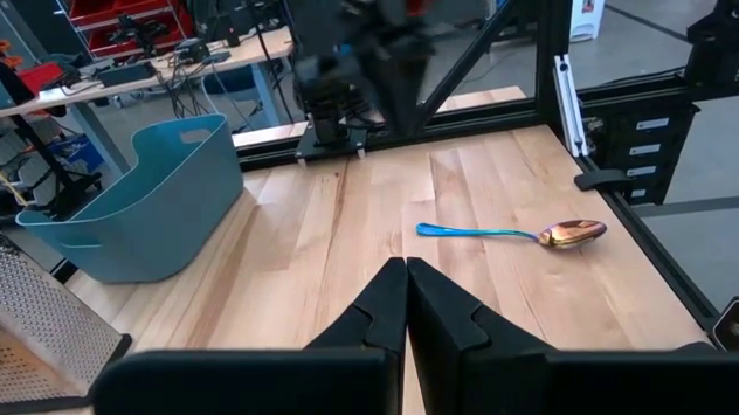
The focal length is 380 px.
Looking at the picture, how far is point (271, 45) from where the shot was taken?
2.11 meters

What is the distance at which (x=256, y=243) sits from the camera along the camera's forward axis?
51.8 centimetres

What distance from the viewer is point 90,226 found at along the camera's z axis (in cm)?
41.8

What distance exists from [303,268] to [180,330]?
0.15 metres

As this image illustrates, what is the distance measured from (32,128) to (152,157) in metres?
2.69

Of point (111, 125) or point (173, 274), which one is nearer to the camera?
point (173, 274)

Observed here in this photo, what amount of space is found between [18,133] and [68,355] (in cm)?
298.3

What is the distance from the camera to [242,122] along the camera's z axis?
3137 millimetres

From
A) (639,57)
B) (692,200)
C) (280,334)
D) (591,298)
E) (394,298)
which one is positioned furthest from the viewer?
(639,57)

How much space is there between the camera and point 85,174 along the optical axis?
9.476 ft

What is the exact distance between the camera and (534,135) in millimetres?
601

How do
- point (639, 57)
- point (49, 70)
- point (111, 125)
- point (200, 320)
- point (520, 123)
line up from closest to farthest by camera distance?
point (200, 320) → point (520, 123) → point (49, 70) → point (639, 57) → point (111, 125)

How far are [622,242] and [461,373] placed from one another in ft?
1.35

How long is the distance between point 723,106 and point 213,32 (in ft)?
9.97

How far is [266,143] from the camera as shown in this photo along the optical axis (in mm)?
741

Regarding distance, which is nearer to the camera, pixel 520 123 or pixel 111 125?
pixel 520 123

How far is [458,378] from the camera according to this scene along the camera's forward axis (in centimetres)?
6.3

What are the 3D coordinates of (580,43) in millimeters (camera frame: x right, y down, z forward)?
(1905, -1478, 3386)

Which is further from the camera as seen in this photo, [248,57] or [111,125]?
[111,125]

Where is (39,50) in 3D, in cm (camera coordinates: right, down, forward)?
(-378.5, -179.6, 434.8)

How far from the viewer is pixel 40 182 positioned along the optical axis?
99.60 inches

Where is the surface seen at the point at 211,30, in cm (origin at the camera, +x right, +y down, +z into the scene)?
(-100.3, -111.8, 239.8)

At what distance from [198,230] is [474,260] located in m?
0.37
